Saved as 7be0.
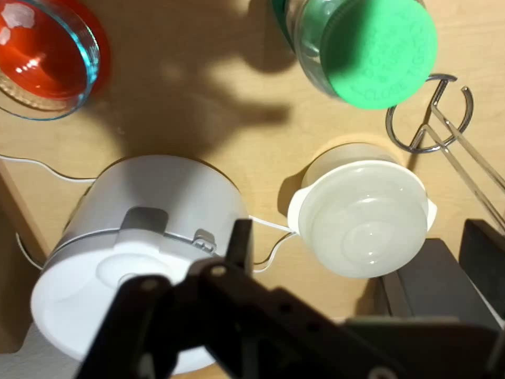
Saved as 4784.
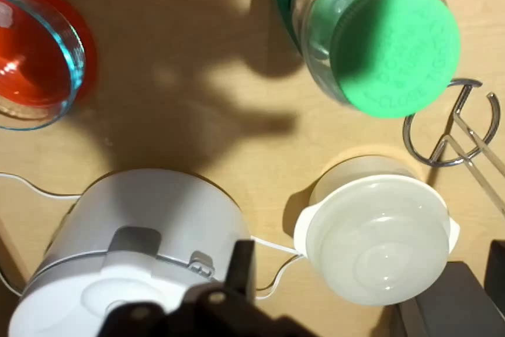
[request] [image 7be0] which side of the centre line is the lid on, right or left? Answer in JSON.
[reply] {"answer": "right"}
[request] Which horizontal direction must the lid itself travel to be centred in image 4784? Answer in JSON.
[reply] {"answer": "left"}
